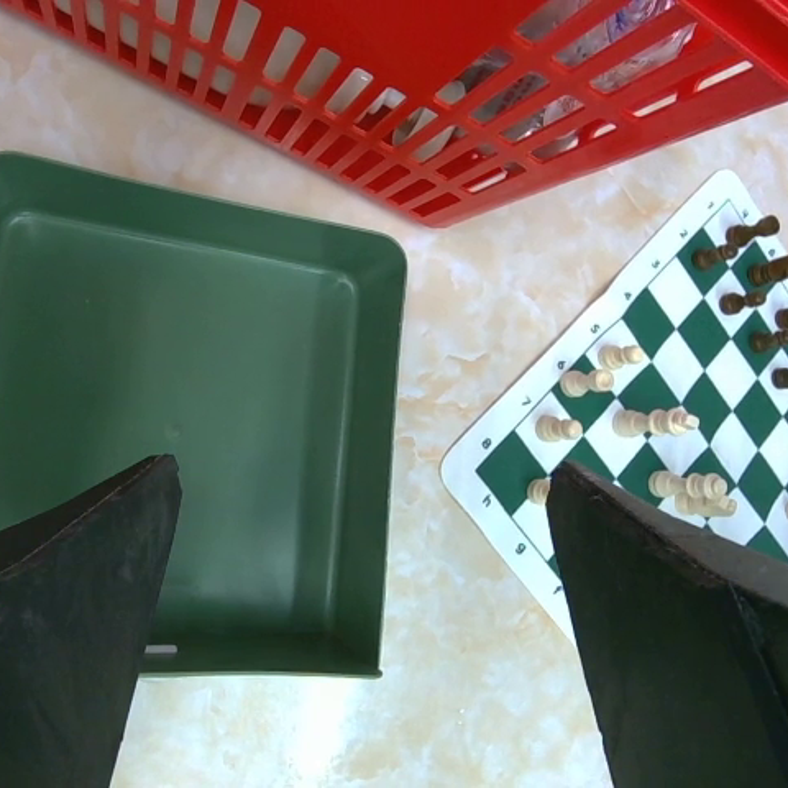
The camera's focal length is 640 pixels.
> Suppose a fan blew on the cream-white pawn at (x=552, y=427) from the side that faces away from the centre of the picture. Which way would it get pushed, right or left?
Left.
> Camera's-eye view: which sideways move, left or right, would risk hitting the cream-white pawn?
Right.
